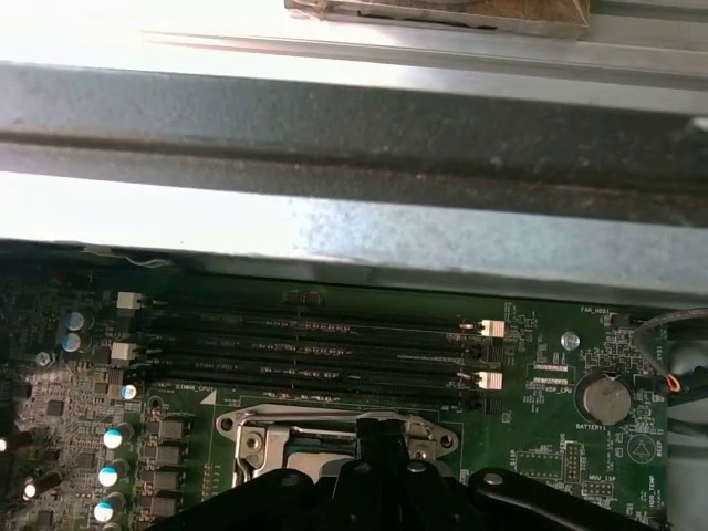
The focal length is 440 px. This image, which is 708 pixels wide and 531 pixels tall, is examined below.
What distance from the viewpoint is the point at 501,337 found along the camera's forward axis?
191 mm

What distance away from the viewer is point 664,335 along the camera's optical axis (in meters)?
0.193

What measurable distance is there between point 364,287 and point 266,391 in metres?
0.061

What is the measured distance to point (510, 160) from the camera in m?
0.044

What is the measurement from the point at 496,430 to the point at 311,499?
11.3 centimetres

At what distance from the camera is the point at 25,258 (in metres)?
0.183

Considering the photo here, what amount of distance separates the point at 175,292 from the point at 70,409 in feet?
0.220

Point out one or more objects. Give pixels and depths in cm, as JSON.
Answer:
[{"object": "socket", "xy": [333, 437], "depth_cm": 18.4}]

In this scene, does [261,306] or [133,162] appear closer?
[133,162]

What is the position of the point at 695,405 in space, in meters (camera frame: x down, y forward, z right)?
(0.064, 0.205, 0.162)

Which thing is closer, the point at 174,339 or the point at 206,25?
the point at 174,339

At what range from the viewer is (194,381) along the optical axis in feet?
0.617

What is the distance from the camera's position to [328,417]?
0.184 metres

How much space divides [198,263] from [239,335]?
36mm

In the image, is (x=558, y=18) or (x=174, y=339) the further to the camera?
(x=558, y=18)

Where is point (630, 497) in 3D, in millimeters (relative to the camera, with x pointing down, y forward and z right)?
(97, 186, 119)

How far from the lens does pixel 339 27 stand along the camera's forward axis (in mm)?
234

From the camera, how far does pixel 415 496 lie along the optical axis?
0.097 meters
